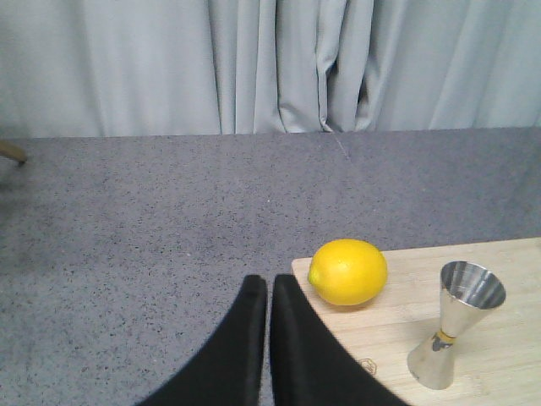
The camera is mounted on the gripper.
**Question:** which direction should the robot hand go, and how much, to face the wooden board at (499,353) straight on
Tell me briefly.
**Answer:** 223mm to the right and 221mm down, roughly.

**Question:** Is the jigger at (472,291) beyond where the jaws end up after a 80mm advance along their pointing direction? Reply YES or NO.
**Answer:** YES.

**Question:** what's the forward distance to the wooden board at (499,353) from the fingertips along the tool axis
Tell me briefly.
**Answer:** It's 223mm.

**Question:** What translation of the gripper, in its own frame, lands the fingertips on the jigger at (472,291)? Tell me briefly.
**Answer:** Move 159mm to the right, 119mm down and 177mm forward.

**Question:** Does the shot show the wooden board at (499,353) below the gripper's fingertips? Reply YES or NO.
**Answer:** YES.

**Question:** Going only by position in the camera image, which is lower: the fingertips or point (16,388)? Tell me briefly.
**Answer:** Point (16,388) is lower in the camera image.

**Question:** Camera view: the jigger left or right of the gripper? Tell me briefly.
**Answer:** Right for the jigger.

